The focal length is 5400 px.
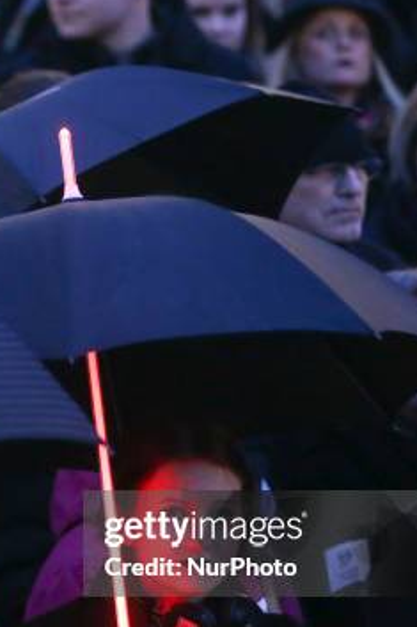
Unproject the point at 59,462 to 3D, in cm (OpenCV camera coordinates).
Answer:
(-29, 29, 1036)

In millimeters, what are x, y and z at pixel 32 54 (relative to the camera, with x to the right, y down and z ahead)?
(-574, -847, 17645)

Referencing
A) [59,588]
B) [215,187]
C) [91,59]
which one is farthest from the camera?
[91,59]

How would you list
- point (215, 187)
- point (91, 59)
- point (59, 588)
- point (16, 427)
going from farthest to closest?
point (91, 59) > point (215, 187) > point (59, 588) > point (16, 427)

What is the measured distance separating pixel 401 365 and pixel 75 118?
91 cm

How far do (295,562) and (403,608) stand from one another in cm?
300

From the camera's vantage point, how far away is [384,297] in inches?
405

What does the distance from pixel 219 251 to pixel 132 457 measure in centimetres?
77

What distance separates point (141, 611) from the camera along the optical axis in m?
10.1

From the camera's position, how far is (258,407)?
11234 mm

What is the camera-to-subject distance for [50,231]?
32.9 feet

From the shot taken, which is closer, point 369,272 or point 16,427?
point 16,427

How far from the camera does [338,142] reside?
47.4 ft

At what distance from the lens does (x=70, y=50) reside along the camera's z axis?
681 inches

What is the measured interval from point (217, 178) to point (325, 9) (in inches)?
232

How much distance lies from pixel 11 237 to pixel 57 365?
0.95m

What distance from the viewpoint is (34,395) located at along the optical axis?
8.81m

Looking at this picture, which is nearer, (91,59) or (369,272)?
(369,272)

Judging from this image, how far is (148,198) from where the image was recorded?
10260 mm

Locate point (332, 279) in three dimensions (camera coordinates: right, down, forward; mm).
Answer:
(230, -62, 10003)

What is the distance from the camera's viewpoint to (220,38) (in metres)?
18.8

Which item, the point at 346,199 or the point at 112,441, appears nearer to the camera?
the point at 112,441

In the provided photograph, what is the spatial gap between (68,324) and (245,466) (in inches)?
40.3
